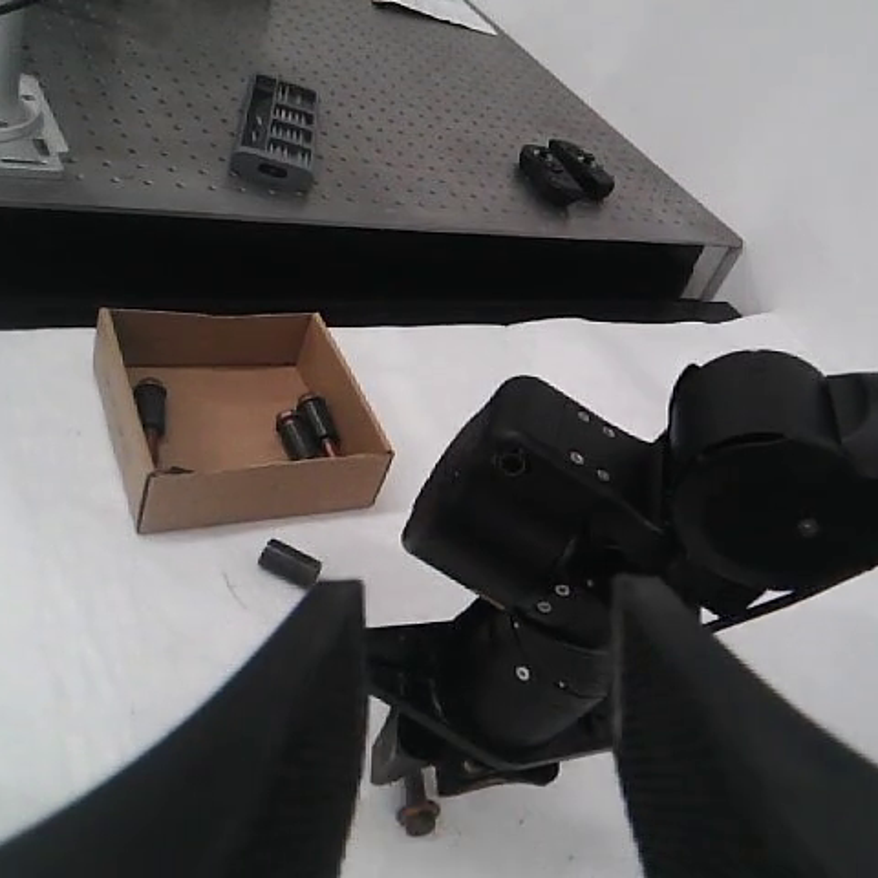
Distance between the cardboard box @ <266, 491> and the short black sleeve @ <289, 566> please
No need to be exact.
0.05 m
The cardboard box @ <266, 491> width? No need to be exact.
0.16 m
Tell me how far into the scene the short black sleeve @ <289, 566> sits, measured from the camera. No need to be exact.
0.52 m
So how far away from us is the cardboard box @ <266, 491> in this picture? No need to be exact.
0.53 m
